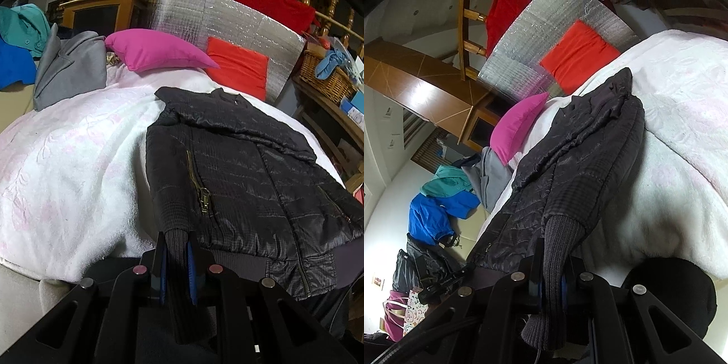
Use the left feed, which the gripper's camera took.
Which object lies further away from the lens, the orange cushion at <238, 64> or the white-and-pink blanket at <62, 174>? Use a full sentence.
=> Of the pair the orange cushion at <238, 64> and the white-and-pink blanket at <62, 174>, the one farther out is the orange cushion.
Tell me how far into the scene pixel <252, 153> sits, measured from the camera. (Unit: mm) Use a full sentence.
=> The distance between the lens and pixel <252, 153> is 338 mm.
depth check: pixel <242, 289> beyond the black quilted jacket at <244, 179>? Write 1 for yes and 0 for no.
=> 0
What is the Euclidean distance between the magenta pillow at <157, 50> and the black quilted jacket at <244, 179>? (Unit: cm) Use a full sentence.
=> Taking depth into account, the magenta pillow at <157, 50> and the black quilted jacket at <244, 179> are 48.1 cm apart.
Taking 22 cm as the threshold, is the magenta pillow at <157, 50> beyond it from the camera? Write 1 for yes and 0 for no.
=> 1
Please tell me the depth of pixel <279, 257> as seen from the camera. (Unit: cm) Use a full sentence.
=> From where the picture was taken, pixel <279, 257> is about 18.6 cm away.
